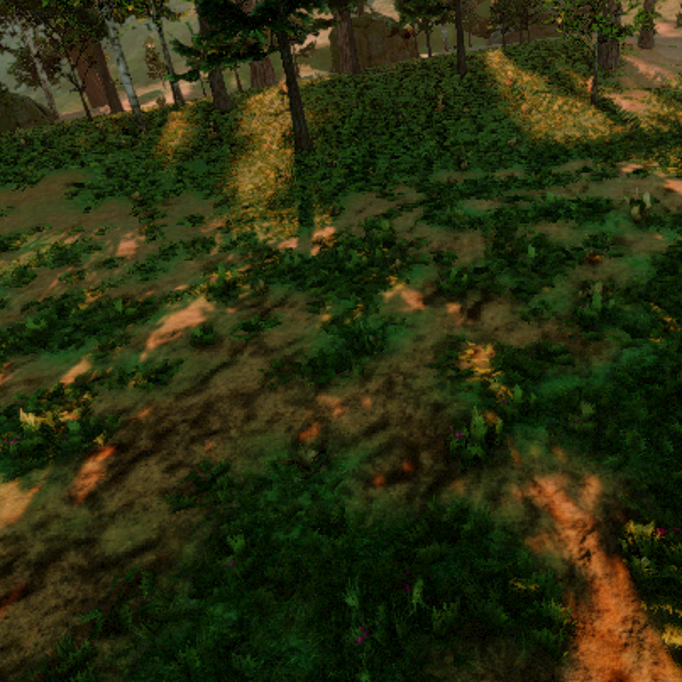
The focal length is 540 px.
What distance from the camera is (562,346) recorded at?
26.4 feet

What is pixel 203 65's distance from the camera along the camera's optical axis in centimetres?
1856

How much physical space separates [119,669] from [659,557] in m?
5.05

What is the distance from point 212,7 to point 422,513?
15.3m

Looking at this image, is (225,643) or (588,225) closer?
(225,643)

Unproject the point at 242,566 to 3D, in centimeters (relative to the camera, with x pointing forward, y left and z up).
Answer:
(606, 98, -228)

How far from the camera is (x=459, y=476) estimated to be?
6.49 m

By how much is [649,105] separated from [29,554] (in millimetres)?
24806

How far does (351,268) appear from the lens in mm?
12178

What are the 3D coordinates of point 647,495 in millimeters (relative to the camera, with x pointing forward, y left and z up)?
(5670, -3228, -1585)

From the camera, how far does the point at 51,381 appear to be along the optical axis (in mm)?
10395

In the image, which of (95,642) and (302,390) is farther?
(302,390)

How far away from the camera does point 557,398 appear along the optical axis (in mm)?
7227

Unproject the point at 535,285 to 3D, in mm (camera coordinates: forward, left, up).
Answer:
(9950, -3715, 1092)

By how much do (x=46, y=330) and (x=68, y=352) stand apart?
5.02 ft

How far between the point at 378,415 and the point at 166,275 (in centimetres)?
867

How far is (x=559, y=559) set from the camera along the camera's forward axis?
5.31 meters

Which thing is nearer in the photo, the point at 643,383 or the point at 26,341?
the point at 643,383

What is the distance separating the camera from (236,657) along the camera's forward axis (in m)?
5.34

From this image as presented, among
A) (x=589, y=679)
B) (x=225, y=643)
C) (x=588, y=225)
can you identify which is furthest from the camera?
(x=588, y=225)

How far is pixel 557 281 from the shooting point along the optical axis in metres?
9.91

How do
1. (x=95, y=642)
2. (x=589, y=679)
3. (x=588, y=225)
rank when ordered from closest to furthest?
(x=589, y=679) → (x=95, y=642) → (x=588, y=225)

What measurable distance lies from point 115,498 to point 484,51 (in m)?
32.6
